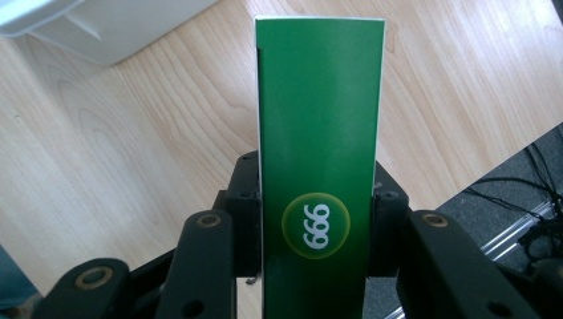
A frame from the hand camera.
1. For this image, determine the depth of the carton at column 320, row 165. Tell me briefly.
7.5 cm.
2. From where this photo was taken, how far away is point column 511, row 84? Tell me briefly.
About 31.4 cm.
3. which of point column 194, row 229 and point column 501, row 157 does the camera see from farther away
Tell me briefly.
Probably point column 501, row 157.
